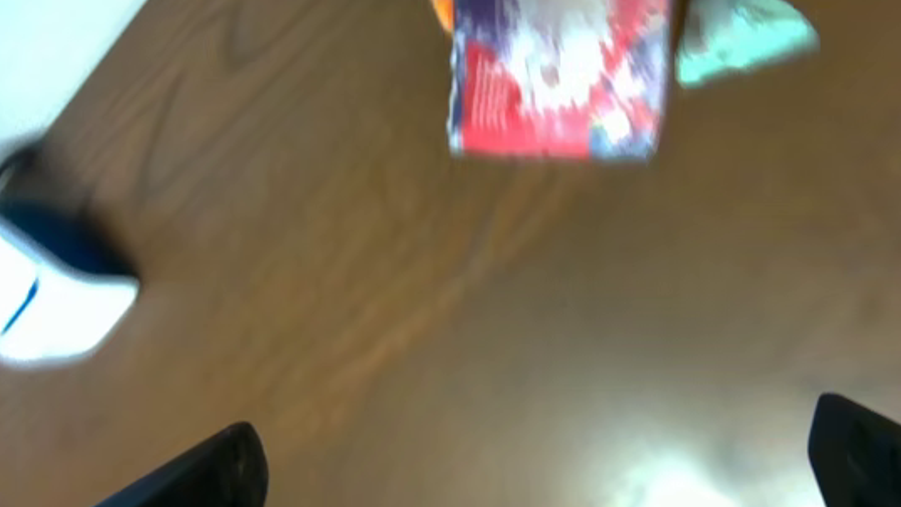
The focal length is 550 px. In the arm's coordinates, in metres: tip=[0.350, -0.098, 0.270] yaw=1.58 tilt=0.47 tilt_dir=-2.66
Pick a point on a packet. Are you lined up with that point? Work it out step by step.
Packet: pixel (561, 57)
Going straight down, the gripper lands at: (613, 301)
Error right in the picture ≈ -0.025 m
Error up in the picture ≈ 0.137 m
Picture right, in the arm's axes = (cos(yaw), sin(yaw)) = (cos(1.58), sin(1.58)) = (-0.009, 1.000)
Picture up, in the arm's axes = (-sin(yaw), cos(yaw)) = (-1.000, -0.009)
Move = error right * picture right + error up * picture up = -0.025 * (-0.009, 1.000) + 0.137 * (-1.000, -0.009) = (-0.137, -0.026) m
Goal = tip + move = (0.350, -0.098) + (-0.137, -0.026) = (0.213, -0.124) m
Length of the move = sqrt((-0.137)^2 + (-0.026)^2) = 0.139 m
Lined up (within 0.02 m)? 0.139 >= 0.02, so no
